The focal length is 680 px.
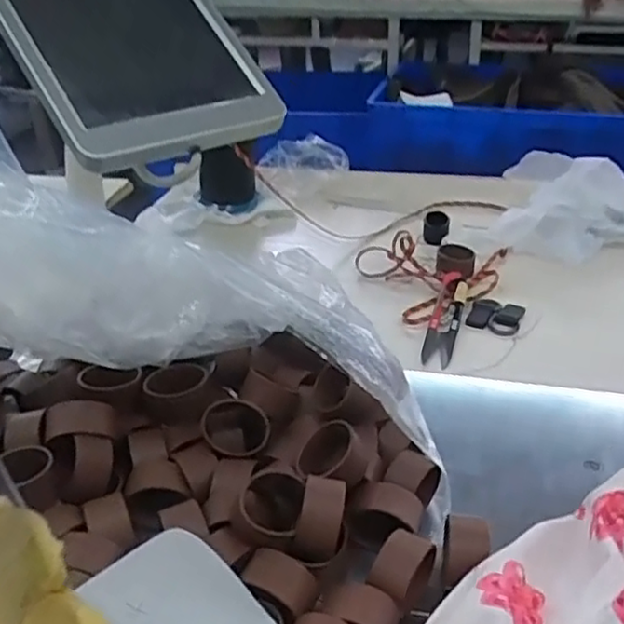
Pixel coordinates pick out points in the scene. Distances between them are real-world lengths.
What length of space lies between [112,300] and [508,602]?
213mm

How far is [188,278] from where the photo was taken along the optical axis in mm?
355

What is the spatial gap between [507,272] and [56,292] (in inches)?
14.62

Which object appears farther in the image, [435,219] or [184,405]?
[435,219]

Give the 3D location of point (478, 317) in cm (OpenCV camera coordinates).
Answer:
(12.6, 0.4, 51.0)

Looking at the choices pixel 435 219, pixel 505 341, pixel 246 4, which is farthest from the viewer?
pixel 246 4

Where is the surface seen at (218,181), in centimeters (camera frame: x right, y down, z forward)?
(-9.3, -13.1, 69.2)

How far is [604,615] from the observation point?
0.206 meters

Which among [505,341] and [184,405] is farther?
[505,341]

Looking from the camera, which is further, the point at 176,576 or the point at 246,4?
the point at 246,4

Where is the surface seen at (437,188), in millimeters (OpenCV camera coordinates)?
(129, -127, 695)

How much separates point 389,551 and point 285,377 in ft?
0.451

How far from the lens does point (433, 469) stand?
0.332 m

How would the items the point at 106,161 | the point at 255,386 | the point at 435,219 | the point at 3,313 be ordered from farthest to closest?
the point at 435,219
the point at 106,161
the point at 255,386
the point at 3,313

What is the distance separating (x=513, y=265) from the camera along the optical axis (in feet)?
1.878

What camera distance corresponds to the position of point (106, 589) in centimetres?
27.3

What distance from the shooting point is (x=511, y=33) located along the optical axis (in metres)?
2.325

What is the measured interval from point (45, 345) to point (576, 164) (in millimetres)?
489

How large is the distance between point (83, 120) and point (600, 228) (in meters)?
0.434

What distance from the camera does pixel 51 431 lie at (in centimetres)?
33.6

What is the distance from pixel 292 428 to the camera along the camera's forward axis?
361 millimetres

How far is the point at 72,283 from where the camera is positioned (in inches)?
12.34

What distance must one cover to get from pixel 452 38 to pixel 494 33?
0.149 meters
